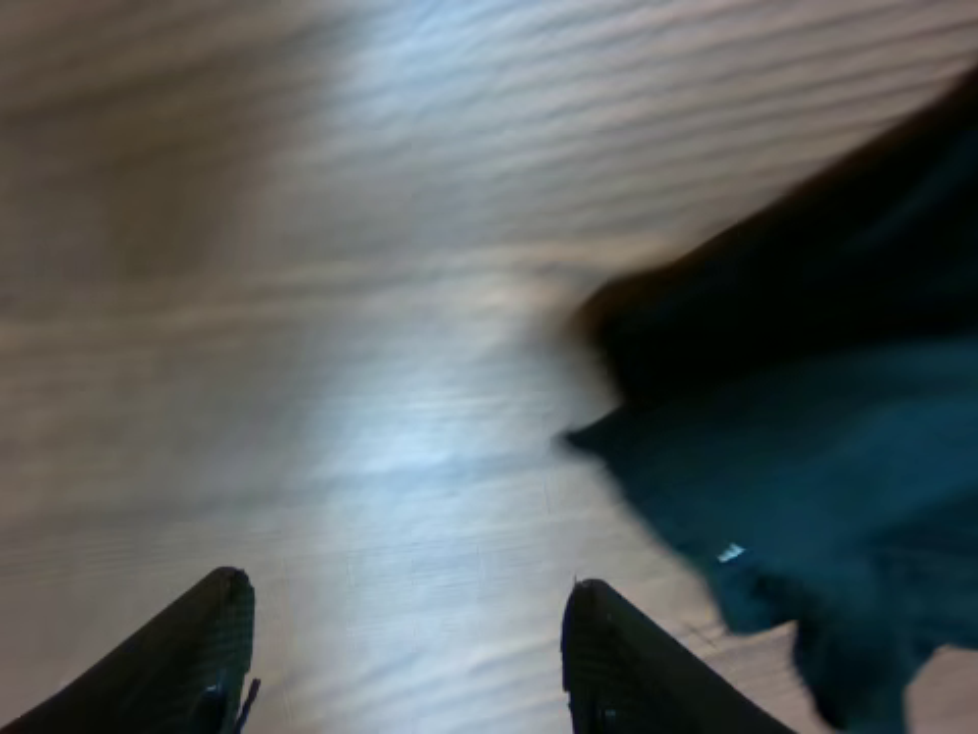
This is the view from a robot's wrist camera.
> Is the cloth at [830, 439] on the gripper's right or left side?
right
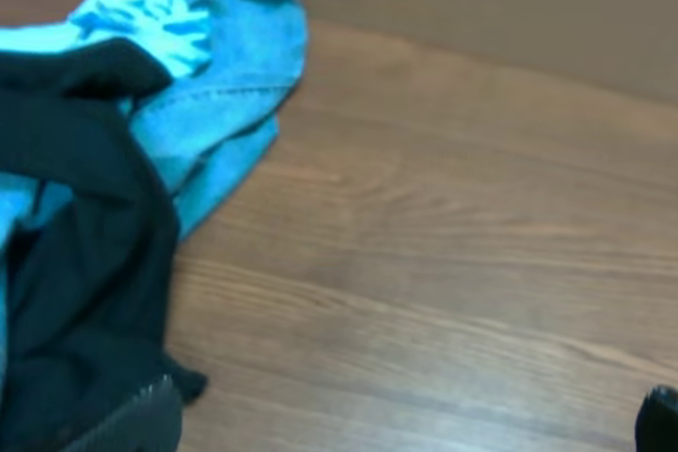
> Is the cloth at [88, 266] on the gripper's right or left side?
left
